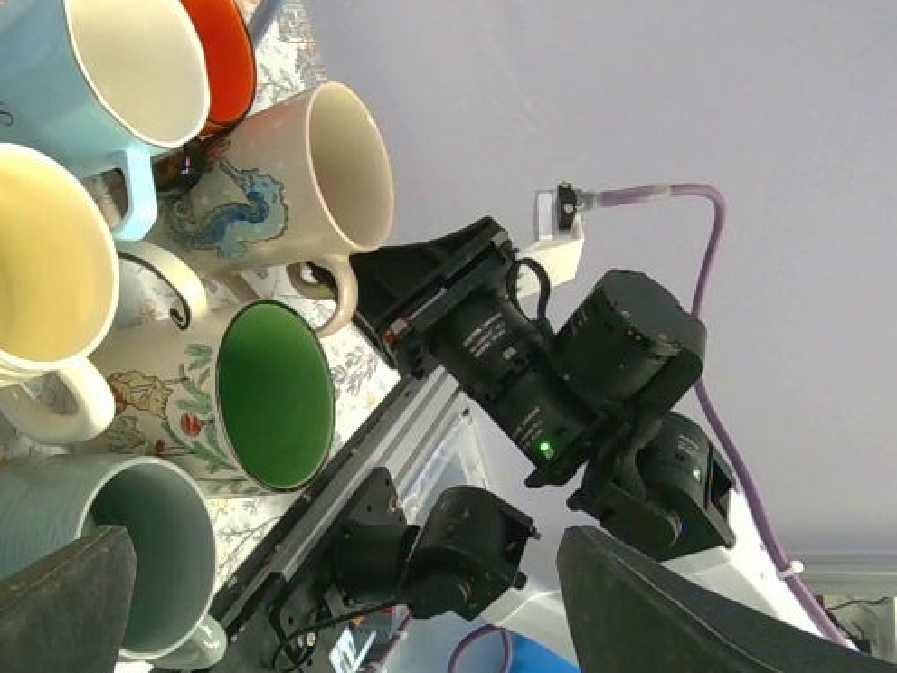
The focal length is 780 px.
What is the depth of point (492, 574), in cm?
53.0
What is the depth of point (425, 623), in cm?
75.3
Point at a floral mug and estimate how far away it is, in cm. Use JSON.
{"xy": [216, 375], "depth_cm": 36.6}
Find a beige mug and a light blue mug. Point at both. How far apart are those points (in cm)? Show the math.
Beige mug: pixel (292, 198), depth: about 40.0 cm
Light blue mug: pixel (73, 73), depth: about 30.7 cm
Gap across the image: about 8.2 cm
Depth gap = 40.0 - 30.7 = 9.3 cm
Distance = sqrt(gap across the image^2 + depth gap^2) = sqrt(8.2^2 + 9.3^2) = 12.4 cm
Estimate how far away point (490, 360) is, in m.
0.455
